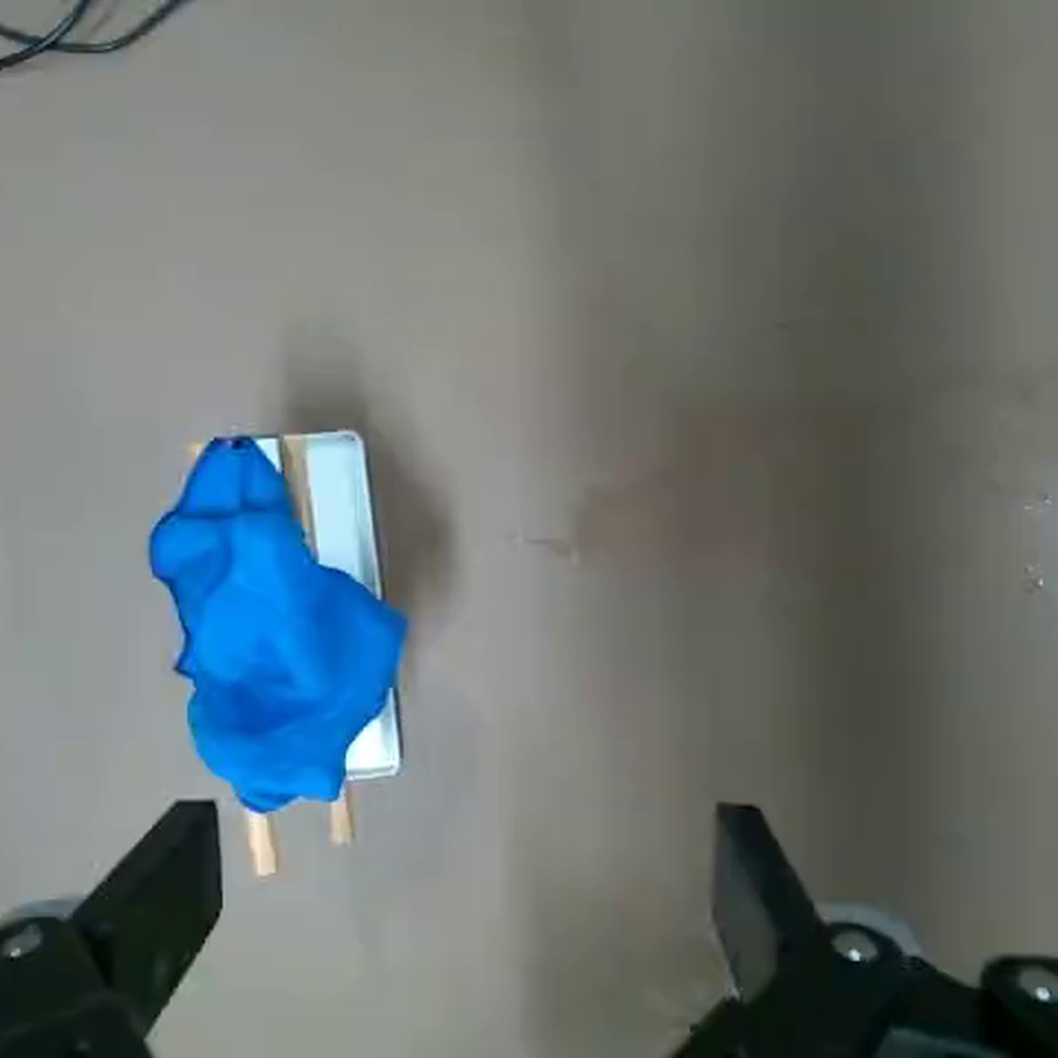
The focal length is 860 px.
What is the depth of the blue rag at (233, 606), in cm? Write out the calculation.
Real span ≈ 15.2 cm
Opposite edges: (162, 521), (349, 744)
Span in pixels = sqrt((349 - 162)^2 + (744 - 521)^2) = 291 px
Depth = focal length * real span / span in pixels = 860 * 15.2 / 291 = 44.9 cm
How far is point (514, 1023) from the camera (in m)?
0.637
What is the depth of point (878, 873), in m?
0.634
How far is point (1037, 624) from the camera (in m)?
0.615
